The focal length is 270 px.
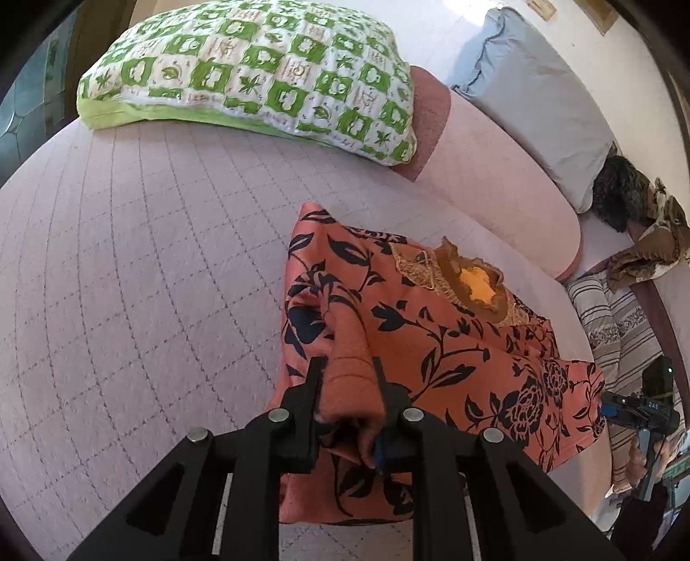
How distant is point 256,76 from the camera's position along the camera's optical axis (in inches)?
7.95

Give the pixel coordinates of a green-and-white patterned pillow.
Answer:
[259,69]

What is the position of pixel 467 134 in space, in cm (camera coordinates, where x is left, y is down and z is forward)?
(-24.8, -32.4, 41.8)

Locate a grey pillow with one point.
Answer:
(539, 95)

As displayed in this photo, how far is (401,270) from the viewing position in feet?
0.805

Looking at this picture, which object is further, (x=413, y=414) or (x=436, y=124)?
(x=436, y=124)

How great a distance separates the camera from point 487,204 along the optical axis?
500mm

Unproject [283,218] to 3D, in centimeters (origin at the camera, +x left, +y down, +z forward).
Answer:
(5.6, -7.1, 23.2)

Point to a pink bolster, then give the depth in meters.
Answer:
(496,173), 0.460 meters

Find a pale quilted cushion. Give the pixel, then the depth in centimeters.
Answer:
[130, 281], 13.6 centimeters

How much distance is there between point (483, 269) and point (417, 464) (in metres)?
0.334

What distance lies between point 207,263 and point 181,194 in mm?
85

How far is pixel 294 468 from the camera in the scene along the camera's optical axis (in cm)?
6.6

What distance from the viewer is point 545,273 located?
2.094 ft

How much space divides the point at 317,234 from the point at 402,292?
0.277ft

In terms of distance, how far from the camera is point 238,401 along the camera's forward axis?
0.134m

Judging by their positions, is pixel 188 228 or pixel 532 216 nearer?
pixel 188 228

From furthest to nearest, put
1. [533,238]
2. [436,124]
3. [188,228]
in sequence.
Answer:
1. [533,238]
2. [436,124]
3. [188,228]

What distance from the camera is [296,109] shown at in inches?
9.89

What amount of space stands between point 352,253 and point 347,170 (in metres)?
0.194

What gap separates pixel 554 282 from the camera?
2.048ft
